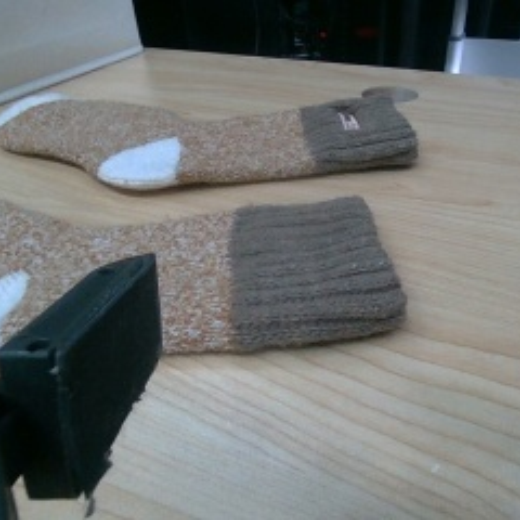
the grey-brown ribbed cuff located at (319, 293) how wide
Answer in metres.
Somewhere near 0.062 metres.

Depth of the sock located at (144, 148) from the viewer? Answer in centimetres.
Approximately 30.3 centimetres.

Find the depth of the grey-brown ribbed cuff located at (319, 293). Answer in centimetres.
Close to 17.5 centimetres.

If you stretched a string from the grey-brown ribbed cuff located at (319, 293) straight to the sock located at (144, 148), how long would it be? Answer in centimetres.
I'd say 18.7 centimetres.

